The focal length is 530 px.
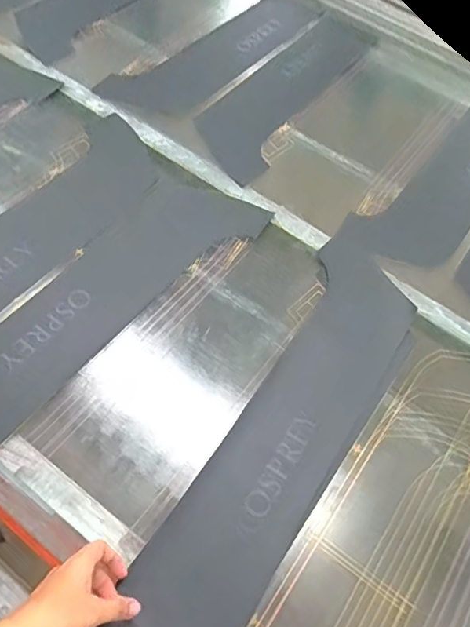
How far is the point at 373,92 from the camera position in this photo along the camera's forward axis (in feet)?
3.426

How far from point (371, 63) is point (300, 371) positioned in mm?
711

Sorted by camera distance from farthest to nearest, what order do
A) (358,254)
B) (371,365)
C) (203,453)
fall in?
(358,254) → (371,365) → (203,453)

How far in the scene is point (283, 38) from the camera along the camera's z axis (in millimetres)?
1094

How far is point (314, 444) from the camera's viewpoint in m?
0.683

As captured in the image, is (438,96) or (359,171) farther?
(438,96)

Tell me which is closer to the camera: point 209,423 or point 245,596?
point 245,596

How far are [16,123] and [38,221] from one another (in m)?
0.236

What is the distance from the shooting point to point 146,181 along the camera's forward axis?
2.822 feet

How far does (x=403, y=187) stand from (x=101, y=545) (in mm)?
737

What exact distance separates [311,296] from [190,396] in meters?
0.239

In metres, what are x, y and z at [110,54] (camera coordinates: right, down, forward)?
(-0.243, -0.504, 1.034)

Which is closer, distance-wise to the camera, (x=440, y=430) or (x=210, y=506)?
(x=210, y=506)

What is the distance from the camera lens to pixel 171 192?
2.815 ft

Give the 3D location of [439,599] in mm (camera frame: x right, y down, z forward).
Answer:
(234, 327, 603)

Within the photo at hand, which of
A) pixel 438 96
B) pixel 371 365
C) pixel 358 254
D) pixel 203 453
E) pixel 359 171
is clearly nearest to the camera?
pixel 203 453

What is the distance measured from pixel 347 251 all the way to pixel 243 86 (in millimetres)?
407

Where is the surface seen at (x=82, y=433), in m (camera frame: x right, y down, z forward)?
(-0.190, 0.150, 0.659)

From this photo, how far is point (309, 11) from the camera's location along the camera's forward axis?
1.155 metres

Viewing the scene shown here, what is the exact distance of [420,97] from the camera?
105.6 cm

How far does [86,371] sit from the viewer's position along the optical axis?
0.694 meters

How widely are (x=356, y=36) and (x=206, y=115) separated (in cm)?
41.6

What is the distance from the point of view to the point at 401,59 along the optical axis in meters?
1.114
